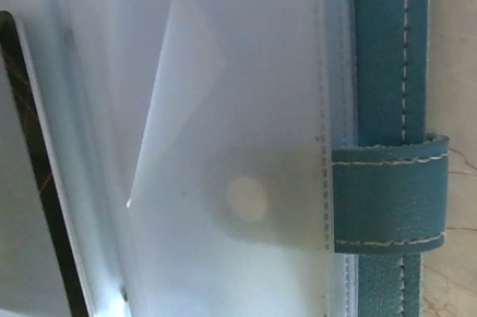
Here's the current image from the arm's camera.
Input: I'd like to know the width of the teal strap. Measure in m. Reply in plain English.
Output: Edge to edge, the teal strap spans 0.022 meters.
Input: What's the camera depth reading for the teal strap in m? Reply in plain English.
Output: The teal strap has a depth from the camera of 0.081 meters.
